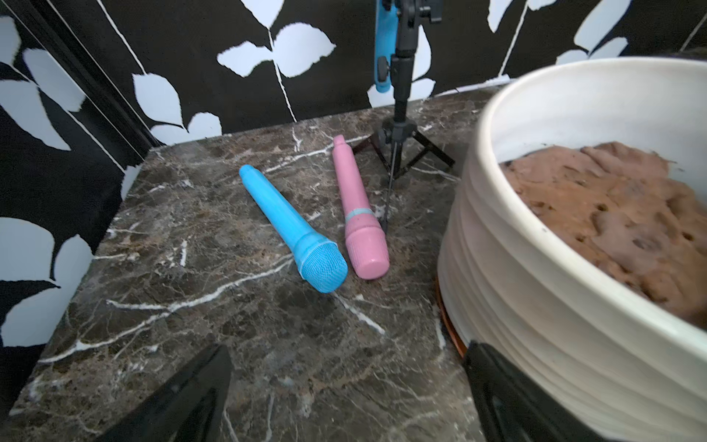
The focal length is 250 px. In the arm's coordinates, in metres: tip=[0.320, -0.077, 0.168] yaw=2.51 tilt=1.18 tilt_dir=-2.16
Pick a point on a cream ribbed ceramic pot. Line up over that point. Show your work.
Cream ribbed ceramic pot: pixel (609, 353)
Where the gripper would land: (364, 402)
Gap right in the picture ≈ 0.100 m
Gap up in the picture ≈ 0.000 m
Picture right, in the arm's axes = (cos(yaw), sin(yaw)) = (cos(2.51), sin(2.51)) = (-0.807, 0.590)
Picture up, in the arm's axes = (-sin(yaw), cos(yaw)) = (-0.590, -0.807)
Move = gap right × picture right + gap up × picture up = 0.100 × (-0.807, 0.590) + 0.000 × (-0.590, -0.807) = (-0.081, 0.059) m
New position = tip + move = (0.320, -0.077) + (-0.081, 0.059) = (0.239, -0.018) m
Distance to move = √((-0.081)² + 0.059²) = 0.100 m
Lined up to begin with (within 0.02 m)? 0.100 ≥ 0.02, so no
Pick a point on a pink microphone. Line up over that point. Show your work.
Pink microphone: pixel (366, 246)
Where the gripper would land: (364, 402)
Gap right in the picture ≈ 0.010 m
Gap up in the picture ≈ 0.119 m
Picture right, in the arm's axes = (cos(yaw), sin(yaw)) = (cos(2.51), sin(2.51)) = (-0.807, 0.590)
Picture up, in the arm's axes = (-sin(yaw), cos(yaw)) = (-0.590, -0.807)
Move = gap right × picture right + gap up × picture up = 0.010 × (-0.807, 0.590) + 0.119 × (-0.590, -0.807) = (-0.078, -0.090) m
New position = tip + move = (0.320, -0.077) + (-0.078, -0.090) = (0.242, -0.167) m
Distance to move = √((-0.078)² + (-0.090)²) = 0.119 m
Lined up to begin with (within 0.02 m)? 0.119 ≥ 0.02, so no
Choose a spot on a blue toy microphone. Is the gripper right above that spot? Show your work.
Blue toy microphone: pixel (322, 267)
Where the gripper would land: (364, 402)
Gap right in the picture ≈ -0.037 m
Gap up in the picture ≈ 0.101 m
Picture right, in the arm's axes = (cos(yaw), sin(yaw)) = (cos(2.51), sin(2.51)) = (-0.807, 0.590)
Picture up, in the arm's axes = (-sin(yaw), cos(yaw)) = (-0.590, -0.807)
Move = gap right × picture right + gap up × picture up = -0.037 × (-0.807, 0.590) + 0.101 × (-0.590, -0.807) = (-0.030, -0.103) m
New position = tip + move = (0.320, -0.077) + (-0.030, -0.103) = (0.290, -0.180) m
Distance to move = √((-0.030)² + (-0.103)²) = 0.107 m
Lined up (within 0.02 m)? 0.107 ≥ 0.02, so no
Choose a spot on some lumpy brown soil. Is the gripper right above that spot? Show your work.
Lumpy brown soil: pixel (602, 194)
Where the gripper would land: (364, 402)
Gap right in the picture ≈ 0.183 m
Gap up in the picture ≈ 0.104 m
Picture right, in the arm's axes = (cos(yaw), sin(yaw)) = (cos(2.51), sin(2.51)) = (-0.807, 0.590)
Picture up, in the arm's axes = (-sin(yaw), cos(yaw)) = (-0.590, -0.807)
Move = gap right × picture right + gap up × picture up = 0.183 × (-0.807, 0.590) + 0.104 × (-0.590, -0.807) = (-0.209, 0.024) m
New position = tip + move = (0.320, -0.077) + (-0.209, 0.024) = (0.111, -0.053) m
Distance to move = √((-0.209)² + 0.024²) = 0.210 m
Lined up (within 0.02 m)? 0.210 ≥ 0.02, so no
